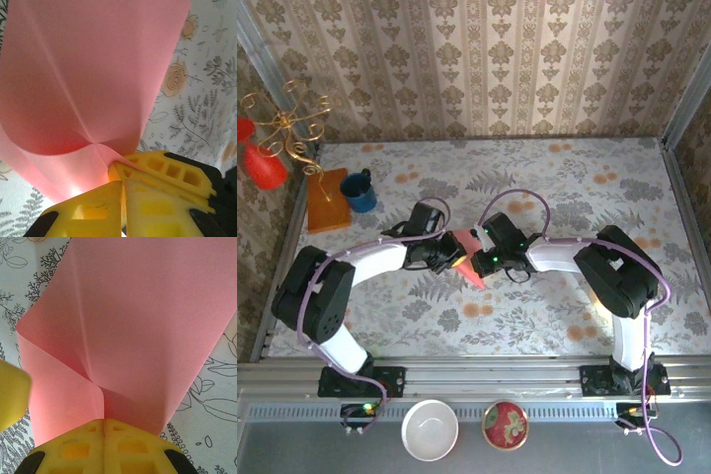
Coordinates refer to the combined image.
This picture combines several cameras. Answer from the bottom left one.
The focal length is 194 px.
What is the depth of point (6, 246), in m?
0.138
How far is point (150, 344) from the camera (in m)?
0.091
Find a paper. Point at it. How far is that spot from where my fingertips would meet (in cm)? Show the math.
Where the fingertips would meet: pixel (104, 428), depth ~ 9.3 cm
Paper: pixel (149, 326), depth ~ 9.1 cm
Ahead = object depth - fingertip depth = 9.1 - 9.3 = -0.2 cm
Right of the fingertips ~ 2.1 cm
Down from the fingertips ~ -4.9 cm
Distance = sqrt(ahead**2 + right**2 + down**2) = sqrt((-0.2)**2 + 2.1**2 + (-4.9)**2) = 5.3 cm
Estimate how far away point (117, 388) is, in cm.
9.6
